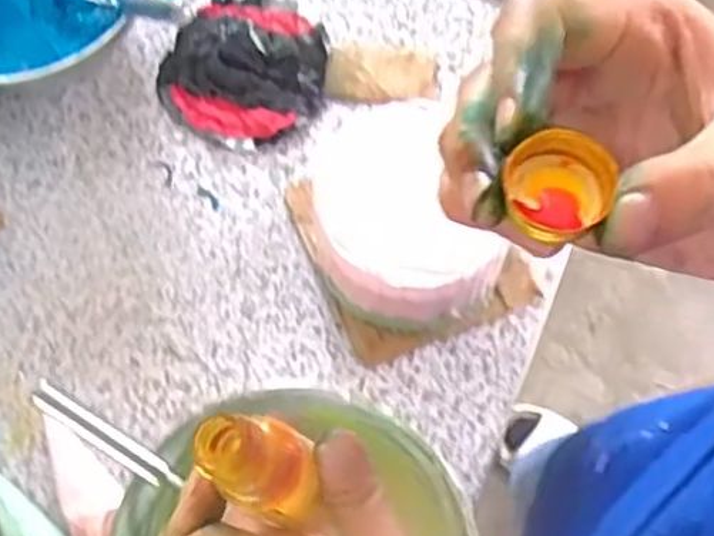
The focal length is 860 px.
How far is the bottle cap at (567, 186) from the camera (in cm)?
18.9
